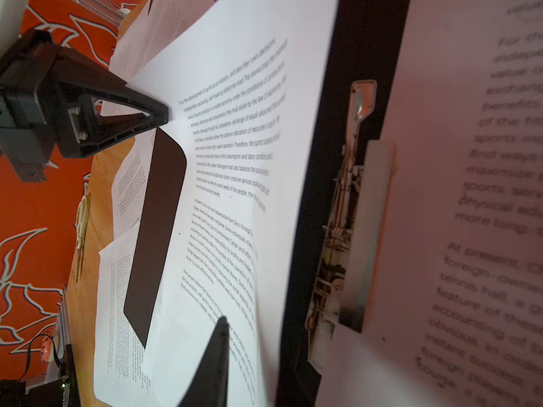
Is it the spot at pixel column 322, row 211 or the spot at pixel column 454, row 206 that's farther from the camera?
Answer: the spot at pixel column 322, row 211
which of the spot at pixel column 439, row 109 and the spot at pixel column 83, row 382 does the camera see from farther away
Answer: the spot at pixel column 83, row 382
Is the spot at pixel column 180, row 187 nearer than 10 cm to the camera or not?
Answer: nope
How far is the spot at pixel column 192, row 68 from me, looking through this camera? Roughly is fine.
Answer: 16 cm
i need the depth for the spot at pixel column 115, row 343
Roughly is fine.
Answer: 30 cm
